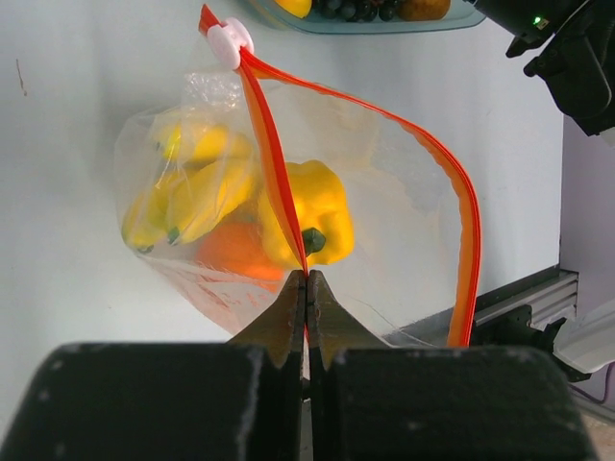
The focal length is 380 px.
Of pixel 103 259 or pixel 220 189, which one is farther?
pixel 103 259

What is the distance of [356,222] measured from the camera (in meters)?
0.479

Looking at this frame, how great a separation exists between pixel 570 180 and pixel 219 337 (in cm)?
80.4

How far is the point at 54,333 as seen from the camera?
30.3 centimetres

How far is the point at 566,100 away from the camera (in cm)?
25.4

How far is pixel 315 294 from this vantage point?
11.6 centimetres

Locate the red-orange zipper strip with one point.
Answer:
(274, 173)

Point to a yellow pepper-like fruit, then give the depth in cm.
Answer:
(312, 206), 27.0 cm

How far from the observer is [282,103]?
394mm

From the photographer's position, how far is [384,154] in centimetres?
49.1

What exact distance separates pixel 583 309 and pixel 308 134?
2.593ft

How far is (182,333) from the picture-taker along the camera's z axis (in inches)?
14.23

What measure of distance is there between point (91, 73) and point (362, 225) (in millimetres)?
329

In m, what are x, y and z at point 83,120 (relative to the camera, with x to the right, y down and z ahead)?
(-0.182, -0.091, 0.298)

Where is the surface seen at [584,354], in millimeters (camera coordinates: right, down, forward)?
(366, 162, 497)

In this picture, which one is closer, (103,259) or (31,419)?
(31,419)

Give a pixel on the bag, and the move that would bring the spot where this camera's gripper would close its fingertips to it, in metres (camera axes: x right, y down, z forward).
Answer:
(404, 202), offset (0.131, -0.061, 0.372)

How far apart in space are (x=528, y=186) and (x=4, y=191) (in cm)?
74.6

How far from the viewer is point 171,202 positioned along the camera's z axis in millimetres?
240

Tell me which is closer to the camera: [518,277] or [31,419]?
[31,419]
